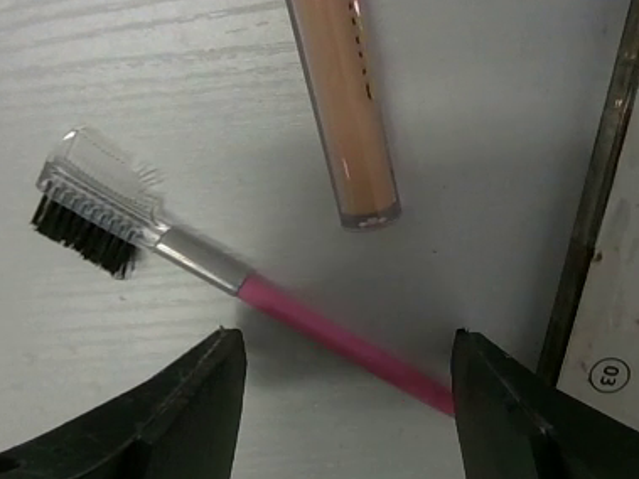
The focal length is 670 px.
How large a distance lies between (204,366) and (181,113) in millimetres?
54

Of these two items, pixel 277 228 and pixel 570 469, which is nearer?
pixel 570 469

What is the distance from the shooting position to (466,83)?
5.13 inches

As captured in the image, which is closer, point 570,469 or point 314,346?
point 570,469

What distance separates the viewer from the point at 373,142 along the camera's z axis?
0.128 metres

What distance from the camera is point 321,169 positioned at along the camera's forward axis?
139 millimetres

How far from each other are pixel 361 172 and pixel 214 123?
3.3 cm

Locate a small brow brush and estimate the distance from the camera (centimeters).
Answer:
(132, 221), 14.6 centimeters

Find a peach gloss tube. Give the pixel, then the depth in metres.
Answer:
[336,66], 0.124 metres

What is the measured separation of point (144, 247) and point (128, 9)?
0.163 ft

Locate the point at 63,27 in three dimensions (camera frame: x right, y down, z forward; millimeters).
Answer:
(-52, -43, 136)

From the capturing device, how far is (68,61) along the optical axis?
0.138m

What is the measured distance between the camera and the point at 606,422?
0.287 feet

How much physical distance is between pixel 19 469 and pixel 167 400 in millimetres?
30

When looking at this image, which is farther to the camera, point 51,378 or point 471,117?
point 51,378

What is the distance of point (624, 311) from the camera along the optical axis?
131mm

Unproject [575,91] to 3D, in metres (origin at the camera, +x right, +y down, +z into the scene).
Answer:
(0.050, -0.029, 0.128)

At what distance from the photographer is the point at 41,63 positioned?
0.455ft

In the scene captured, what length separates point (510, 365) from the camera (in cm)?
11.3
